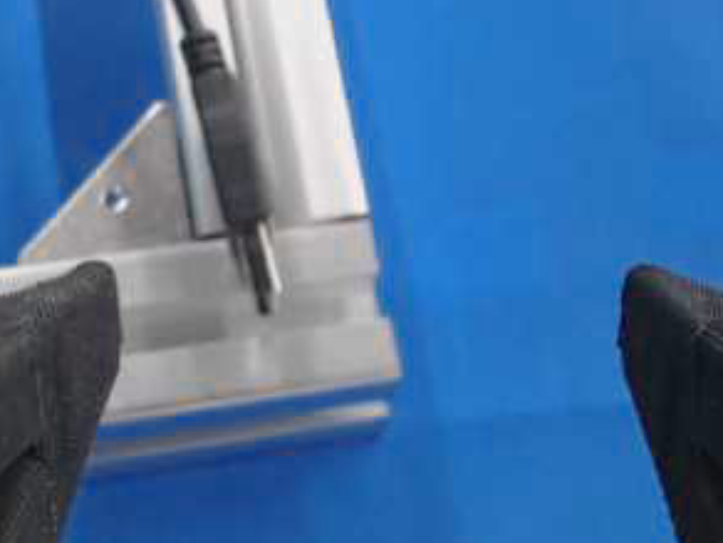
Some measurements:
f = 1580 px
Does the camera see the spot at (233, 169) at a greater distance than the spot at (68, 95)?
no
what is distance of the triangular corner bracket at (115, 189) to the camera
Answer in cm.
25.9 cm
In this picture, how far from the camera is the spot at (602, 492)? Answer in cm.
26.8 cm
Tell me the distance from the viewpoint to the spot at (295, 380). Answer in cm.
24.5 cm
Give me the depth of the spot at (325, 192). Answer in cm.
25.7 cm
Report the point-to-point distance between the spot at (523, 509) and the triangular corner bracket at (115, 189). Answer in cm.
8.6 cm
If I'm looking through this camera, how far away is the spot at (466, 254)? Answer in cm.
28.5 cm
